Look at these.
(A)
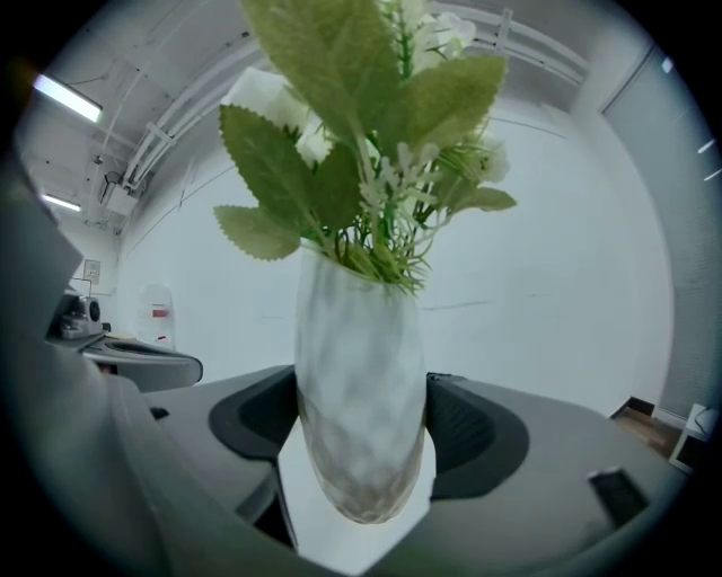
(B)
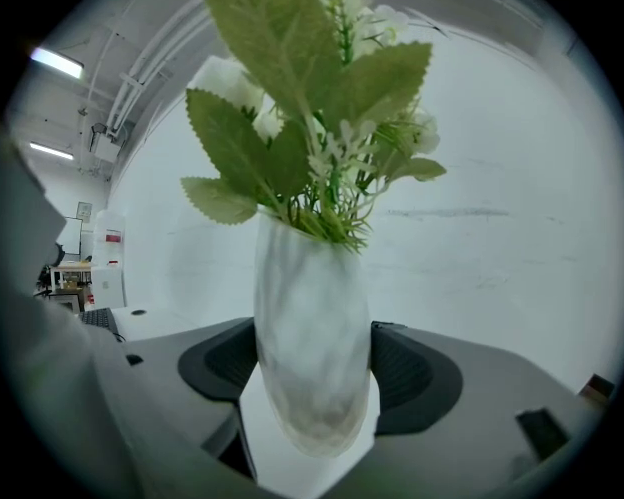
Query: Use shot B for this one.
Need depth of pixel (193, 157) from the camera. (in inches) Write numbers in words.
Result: eighteen inches
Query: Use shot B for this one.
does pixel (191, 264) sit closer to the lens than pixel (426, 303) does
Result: no
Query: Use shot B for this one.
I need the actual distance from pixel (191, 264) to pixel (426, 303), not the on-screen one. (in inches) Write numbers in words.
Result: twenty-four inches
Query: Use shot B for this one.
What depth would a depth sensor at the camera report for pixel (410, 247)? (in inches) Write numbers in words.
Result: nine inches
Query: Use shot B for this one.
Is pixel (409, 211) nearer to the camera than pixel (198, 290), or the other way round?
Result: pixel (409, 211)
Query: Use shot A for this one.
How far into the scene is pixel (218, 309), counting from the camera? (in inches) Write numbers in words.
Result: thirty-four inches
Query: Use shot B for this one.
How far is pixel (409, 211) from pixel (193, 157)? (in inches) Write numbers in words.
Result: thirty inches
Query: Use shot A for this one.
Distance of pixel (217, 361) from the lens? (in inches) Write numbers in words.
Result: thirty-three inches
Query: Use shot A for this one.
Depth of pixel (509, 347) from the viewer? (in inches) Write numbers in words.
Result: twenty-two inches
